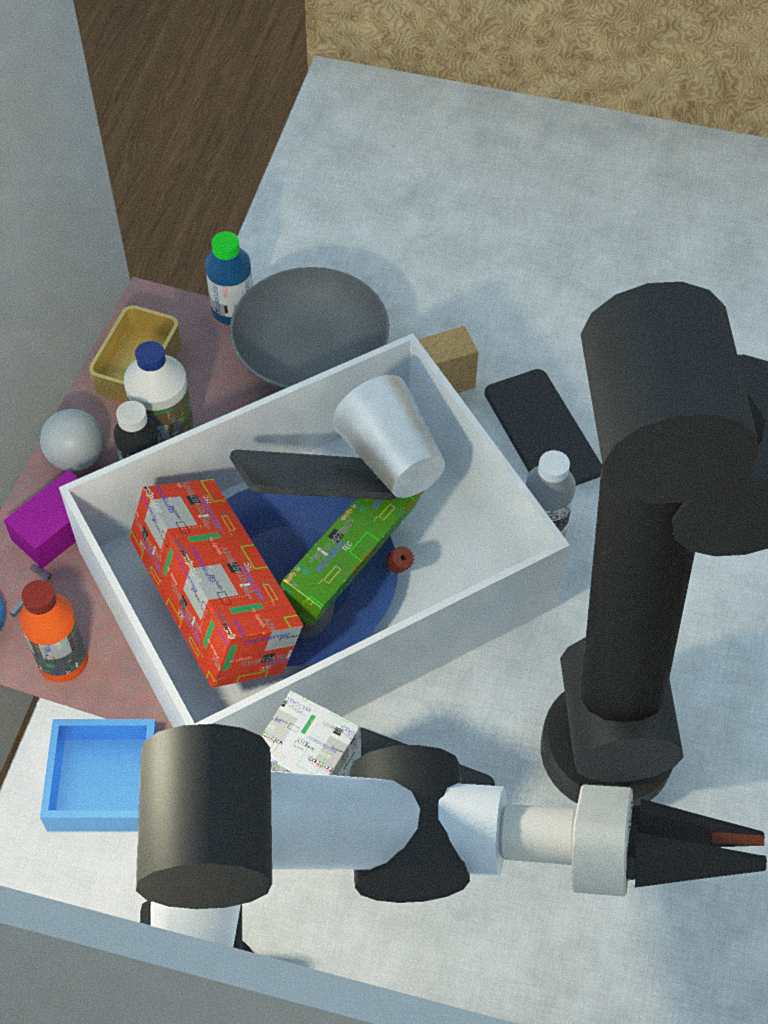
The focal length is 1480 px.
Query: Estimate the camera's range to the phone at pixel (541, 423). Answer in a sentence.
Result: Seen from the camera, the phone at pixel (541, 423) lies at a depth of 163 centimeters.
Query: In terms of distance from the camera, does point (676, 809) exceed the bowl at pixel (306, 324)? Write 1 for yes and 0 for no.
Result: 0
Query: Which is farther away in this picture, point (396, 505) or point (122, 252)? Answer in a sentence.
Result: Out of point (396, 505) and point (122, 252), the one further from the camera is point (122, 252).
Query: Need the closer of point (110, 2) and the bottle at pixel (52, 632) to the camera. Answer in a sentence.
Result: Weighing point (110, 2) against the bottle at pixel (52, 632) for camera distance, the nearer is the bottle at pixel (52, 632).
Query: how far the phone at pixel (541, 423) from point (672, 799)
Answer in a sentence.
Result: Measured point to point, the phone at pixel (541, 423) and point (672, 799) are 45 centimeters apart.
